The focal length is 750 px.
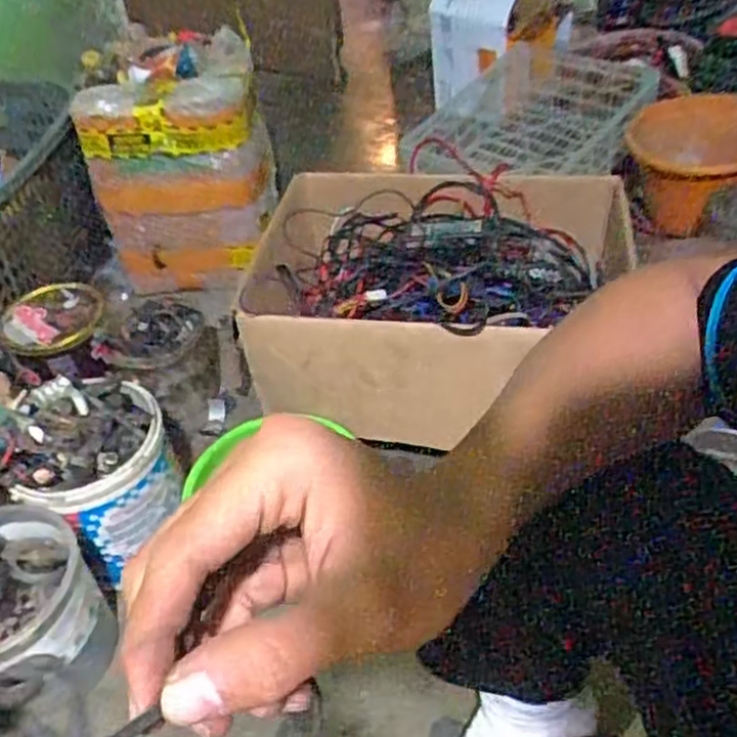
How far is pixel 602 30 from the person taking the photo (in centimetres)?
171.2

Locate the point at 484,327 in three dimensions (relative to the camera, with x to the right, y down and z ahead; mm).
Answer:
(135, -48, 864)

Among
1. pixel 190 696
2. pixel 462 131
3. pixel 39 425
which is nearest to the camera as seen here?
pixel 190 696

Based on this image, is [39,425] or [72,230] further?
[72,230]

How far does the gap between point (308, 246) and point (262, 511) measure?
2.749 ft

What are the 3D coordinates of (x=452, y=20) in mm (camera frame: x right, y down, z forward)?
(170, -698, 1497)

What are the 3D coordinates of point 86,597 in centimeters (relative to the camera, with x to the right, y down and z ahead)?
(-29.1, 23.6, 76.9)

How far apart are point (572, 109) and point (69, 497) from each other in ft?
3.837

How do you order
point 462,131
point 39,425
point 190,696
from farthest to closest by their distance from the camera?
point 462,131, point 39,425, point 190,696

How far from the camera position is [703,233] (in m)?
1.152

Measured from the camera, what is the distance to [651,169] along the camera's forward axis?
3.661ft

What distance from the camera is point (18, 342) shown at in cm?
105.0

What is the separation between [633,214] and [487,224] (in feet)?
0.965

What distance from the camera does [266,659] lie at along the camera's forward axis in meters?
0.189

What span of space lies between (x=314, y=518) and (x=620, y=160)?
4.099ft

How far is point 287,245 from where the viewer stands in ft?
3.338

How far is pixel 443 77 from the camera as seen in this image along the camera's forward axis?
1.607 metres

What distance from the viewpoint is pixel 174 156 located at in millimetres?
1147

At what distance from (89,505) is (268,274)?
0.380 meters

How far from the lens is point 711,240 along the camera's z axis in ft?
3.791

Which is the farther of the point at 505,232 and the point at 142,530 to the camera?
the point at 505,232

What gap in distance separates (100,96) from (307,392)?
0.567 meters

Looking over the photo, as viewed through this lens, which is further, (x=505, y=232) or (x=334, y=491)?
(x=505, y=232)
